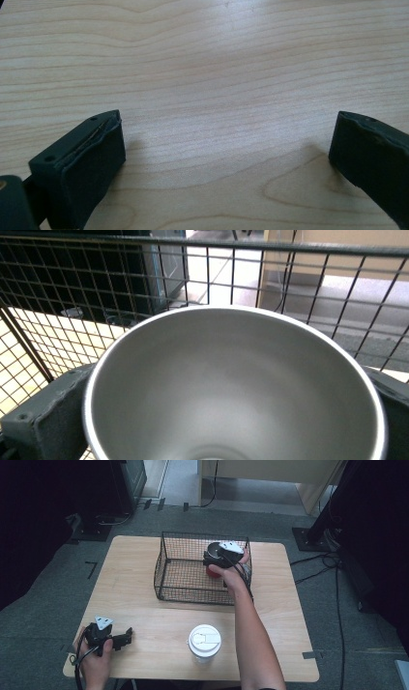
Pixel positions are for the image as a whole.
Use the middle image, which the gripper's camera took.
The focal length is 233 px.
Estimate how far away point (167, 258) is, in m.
1.57
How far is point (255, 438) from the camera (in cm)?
12.2
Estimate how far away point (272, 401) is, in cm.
11.3
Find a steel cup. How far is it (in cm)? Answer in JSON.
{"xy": [230, 398], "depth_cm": 12.5}
